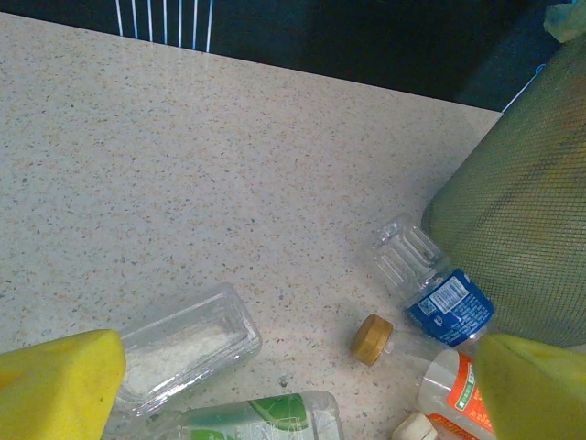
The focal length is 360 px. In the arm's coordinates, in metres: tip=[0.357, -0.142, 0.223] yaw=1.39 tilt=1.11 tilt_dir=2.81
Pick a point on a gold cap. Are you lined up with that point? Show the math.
Gold cap: at (371, 338)
Where the gripper would land, going straight down: (223, 416)
Error right in the picture: about 0.110 m
Error up in the picture: about 0.061 m
Picture right, in the arm's axes = (cos(yaw), sin(yaw)) = (cos(1.39), sin(1.39)) = (0.180, 0.984)
Picture up, in the arm's axes = (-sin(yaw), cos(yaw)) = (-0.984, 0.180)
Move = error right * picture right + error up * picture up = 0.110 * (0.180, 0.984) + 0.061 * (-0.984, 0.180) = (-0.040, 0.119) m
New position = tip + move = (0.357, -0.142) + (-0.040, 0.119) = (0.317, -0.023) m
Distance to move = sqrt((-0.040)^2 + 0.119^2) = 0.126 m
Lined up (within 0.02 m)? 0.126 >= 0.02, so no
